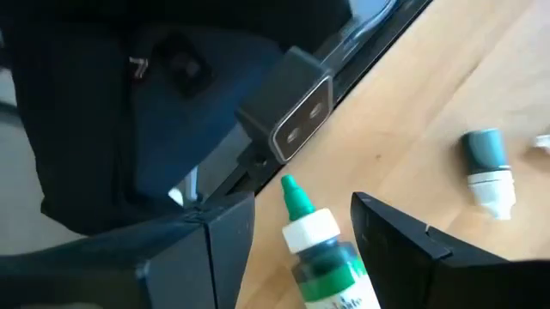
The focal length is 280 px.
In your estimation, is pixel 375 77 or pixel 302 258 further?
pixel 375 77

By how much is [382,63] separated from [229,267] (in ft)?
0.543

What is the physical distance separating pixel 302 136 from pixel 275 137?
0.092ft

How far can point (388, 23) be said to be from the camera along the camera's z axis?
0.616 feet

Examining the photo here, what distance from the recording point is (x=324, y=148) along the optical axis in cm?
17.4

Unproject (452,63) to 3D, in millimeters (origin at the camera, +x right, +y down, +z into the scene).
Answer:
(112, -60, 179)

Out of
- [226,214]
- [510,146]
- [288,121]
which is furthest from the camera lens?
[510,146]

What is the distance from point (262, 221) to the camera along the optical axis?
6.57 inches

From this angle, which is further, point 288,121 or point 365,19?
point 365,19

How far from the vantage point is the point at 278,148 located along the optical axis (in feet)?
0.461

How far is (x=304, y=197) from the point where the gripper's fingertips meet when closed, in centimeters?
3.9

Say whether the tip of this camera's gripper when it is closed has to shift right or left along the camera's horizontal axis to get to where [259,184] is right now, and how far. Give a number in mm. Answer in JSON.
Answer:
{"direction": "left", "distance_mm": 23}

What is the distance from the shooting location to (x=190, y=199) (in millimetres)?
175

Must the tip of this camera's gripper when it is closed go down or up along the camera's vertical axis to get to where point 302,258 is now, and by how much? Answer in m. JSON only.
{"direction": "down", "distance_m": 0.033}

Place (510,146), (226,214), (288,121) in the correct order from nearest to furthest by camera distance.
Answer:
1. (226,214)
2. (288,121)
3. (510,146)

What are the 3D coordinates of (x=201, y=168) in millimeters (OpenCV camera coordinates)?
(-50, 9, 179)

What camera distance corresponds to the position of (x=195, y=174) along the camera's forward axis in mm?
179

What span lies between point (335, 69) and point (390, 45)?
0.057 meters

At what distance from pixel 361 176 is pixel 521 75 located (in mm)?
120

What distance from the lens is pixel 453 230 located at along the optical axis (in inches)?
6.05

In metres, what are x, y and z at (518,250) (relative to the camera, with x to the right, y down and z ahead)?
(0.128, 0.051, 0.148)

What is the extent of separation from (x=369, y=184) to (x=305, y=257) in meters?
0.060

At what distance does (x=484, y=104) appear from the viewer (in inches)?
6.69

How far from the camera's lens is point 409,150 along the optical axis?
0.168 meters

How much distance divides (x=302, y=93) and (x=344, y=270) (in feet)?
0.273

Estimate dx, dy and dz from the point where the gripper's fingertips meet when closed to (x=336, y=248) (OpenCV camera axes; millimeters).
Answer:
(16, 26, 23)
